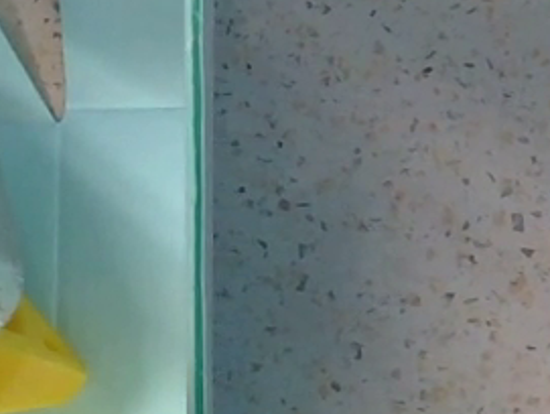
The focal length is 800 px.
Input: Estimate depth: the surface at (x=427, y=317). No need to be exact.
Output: 208 mm
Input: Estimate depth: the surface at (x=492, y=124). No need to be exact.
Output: 209 mm
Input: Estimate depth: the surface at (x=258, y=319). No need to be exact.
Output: 210 mm
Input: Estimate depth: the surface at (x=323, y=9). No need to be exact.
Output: 212 mm
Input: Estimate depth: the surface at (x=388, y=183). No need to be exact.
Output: 210 mm
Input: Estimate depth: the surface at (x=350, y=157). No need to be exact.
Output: 210 mm
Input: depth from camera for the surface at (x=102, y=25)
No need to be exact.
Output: 214 mm
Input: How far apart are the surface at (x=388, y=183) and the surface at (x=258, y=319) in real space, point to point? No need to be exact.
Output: 49 mm
